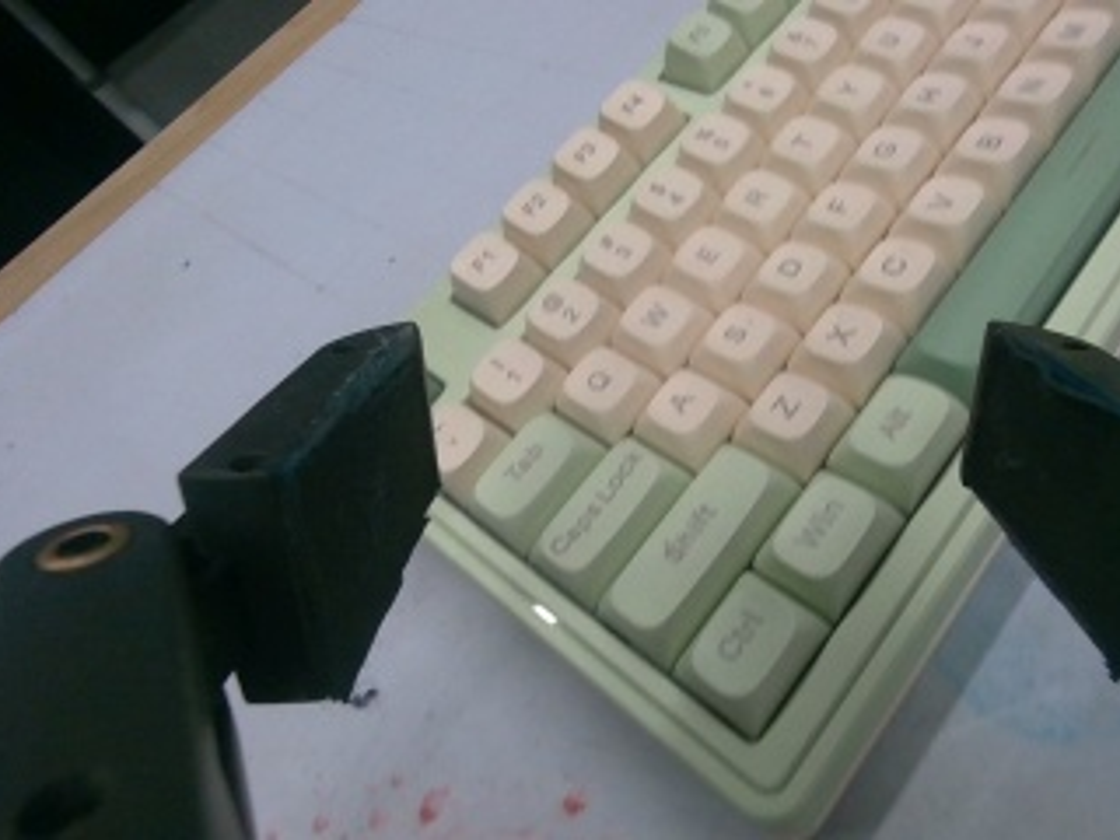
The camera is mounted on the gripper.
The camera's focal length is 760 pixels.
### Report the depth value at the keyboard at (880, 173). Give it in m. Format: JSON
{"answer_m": 0.165}

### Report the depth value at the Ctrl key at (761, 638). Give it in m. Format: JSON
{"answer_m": 0.123}

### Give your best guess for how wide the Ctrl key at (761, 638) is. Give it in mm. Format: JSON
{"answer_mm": 17}

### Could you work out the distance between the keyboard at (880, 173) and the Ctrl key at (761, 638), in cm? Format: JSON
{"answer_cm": 10.4}

